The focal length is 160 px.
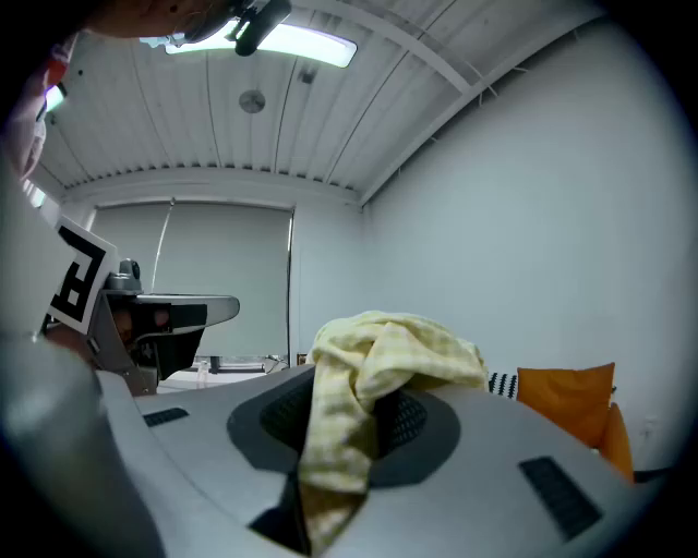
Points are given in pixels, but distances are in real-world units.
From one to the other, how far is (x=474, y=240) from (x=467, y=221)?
0.158 metres

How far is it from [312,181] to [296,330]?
182.2 centimetres

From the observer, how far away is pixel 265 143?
1.291m

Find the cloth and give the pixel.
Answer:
[371, 377]

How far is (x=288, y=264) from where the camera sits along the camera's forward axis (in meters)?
1.894

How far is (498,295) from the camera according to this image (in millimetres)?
833

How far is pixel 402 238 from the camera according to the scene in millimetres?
1645

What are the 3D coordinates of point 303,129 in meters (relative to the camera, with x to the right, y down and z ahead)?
(-0.438, -1.427, 1.212)

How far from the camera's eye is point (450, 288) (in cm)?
115.7

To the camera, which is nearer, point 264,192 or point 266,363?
point 266,363

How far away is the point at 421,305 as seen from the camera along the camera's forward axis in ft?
4.599

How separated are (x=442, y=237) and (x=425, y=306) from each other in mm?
611

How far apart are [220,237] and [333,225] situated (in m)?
1.376

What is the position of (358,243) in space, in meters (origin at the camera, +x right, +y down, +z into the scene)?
(0.111, -0.473, 2.156)

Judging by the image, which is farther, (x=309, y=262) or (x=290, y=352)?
(x=309, y=262)

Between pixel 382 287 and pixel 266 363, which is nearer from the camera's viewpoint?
pixel 266 363

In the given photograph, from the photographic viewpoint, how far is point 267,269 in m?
1.786

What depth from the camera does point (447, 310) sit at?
1168mm
